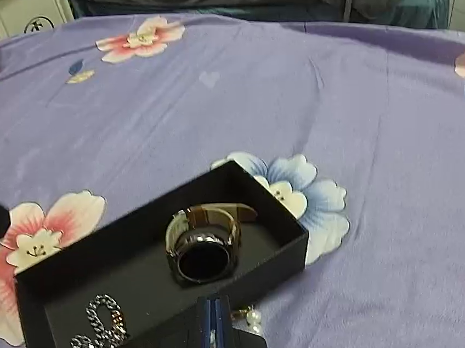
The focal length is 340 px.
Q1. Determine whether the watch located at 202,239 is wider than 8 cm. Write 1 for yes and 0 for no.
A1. 0

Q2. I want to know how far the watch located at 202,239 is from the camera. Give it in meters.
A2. It's roughly 0.225 m from the lens.

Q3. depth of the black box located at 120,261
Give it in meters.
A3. The depth is 0.265 m.

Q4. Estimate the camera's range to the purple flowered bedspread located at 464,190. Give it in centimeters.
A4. It's about 23.9 cm away.

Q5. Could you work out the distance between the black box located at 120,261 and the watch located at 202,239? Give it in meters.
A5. Around 0.081 m, point to point.

